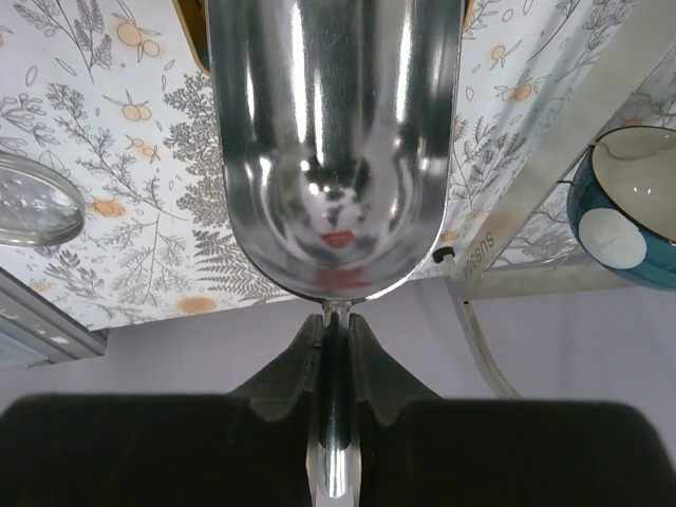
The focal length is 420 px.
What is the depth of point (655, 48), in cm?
17.8
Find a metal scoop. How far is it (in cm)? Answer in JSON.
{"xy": [334, 89], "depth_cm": 9.7}
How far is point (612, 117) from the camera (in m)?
0.20
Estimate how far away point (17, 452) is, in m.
0.03
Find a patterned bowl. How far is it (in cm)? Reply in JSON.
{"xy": [623, 189], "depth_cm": 29.4}
